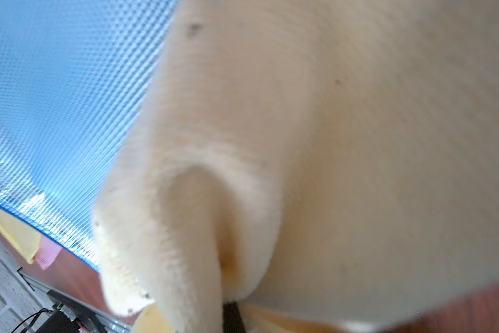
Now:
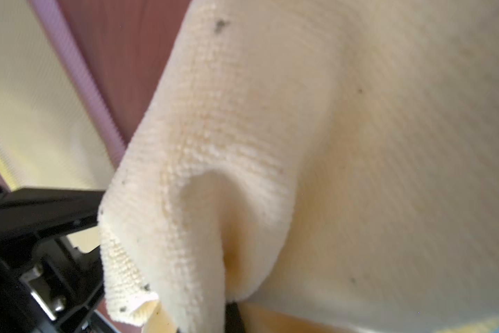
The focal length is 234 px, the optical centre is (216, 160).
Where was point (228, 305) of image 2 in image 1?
on the gripper
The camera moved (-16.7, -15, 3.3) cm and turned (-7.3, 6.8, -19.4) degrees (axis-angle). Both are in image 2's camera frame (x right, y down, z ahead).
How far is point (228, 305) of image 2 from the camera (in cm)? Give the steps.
In image 1: it moves with the camera, so can't triangulate
Depth by eye ≈ 7.9 cm
